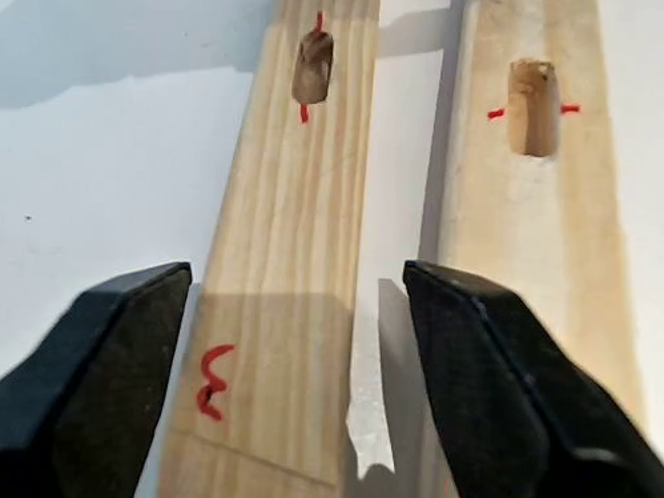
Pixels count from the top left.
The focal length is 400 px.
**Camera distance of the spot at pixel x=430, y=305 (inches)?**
Around 3.4 in

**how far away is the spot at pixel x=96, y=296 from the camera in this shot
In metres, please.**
Around 0.069 m

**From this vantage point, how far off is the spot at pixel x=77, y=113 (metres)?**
Around 0.150 m

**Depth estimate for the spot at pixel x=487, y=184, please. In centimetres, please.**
Around 11.1 cm

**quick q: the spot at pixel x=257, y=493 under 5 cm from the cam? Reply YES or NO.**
NO

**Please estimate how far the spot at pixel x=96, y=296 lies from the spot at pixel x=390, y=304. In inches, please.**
Around 3.0 in

